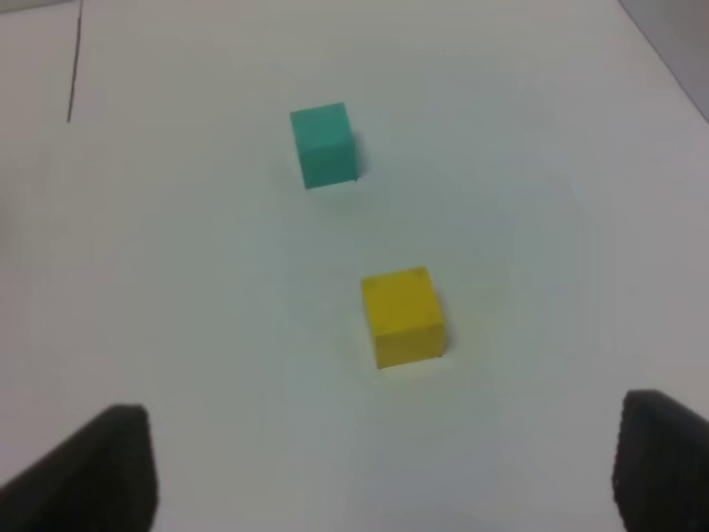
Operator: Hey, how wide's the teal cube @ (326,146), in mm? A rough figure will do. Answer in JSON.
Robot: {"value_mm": 39}
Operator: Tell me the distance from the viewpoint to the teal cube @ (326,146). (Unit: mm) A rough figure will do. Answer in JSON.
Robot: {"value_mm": 460}
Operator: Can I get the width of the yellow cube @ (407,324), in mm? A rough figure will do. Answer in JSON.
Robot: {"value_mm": 40}
